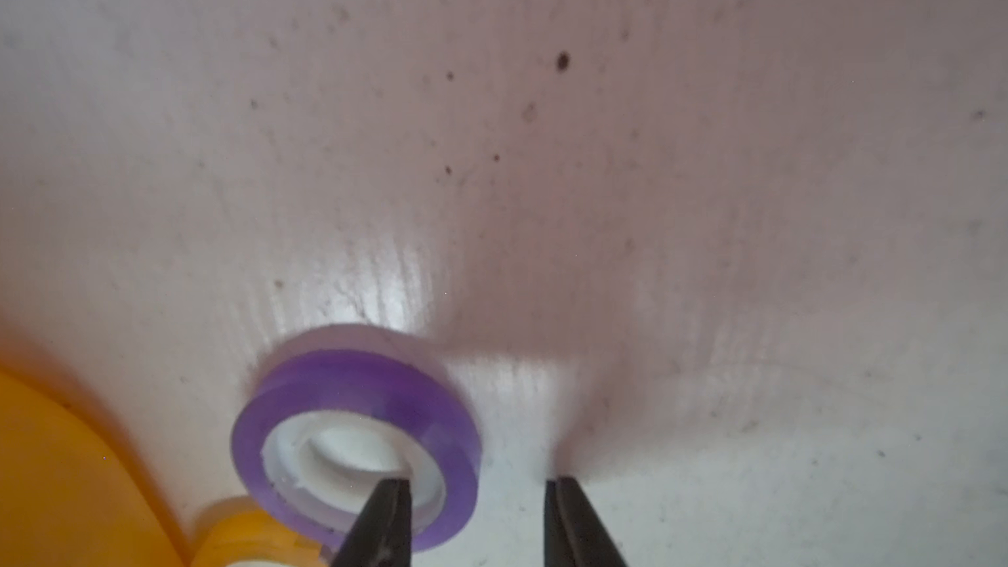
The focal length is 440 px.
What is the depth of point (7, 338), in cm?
9.5
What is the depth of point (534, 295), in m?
0.079
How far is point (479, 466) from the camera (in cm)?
9.6
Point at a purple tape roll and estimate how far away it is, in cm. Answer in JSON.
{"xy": [347, 419], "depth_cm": 9.2}
